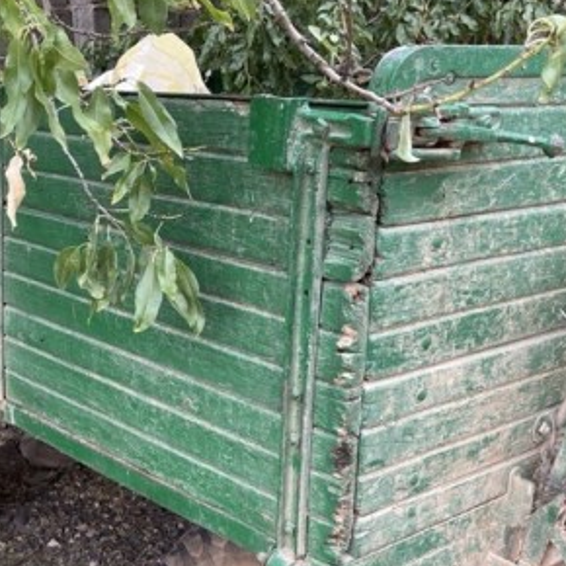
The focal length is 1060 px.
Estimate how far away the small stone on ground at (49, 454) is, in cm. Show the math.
Endpoints: (20, 441), (67, 467)
Physical size ≈ 21.5 cm
Apparent size = sqrt((67 - 20)^2 + (467 - 441)^2) = 54 px
Depth = focal length * physical size / apparent size = 1060 * 21.5 / 54 = 422.0 cm
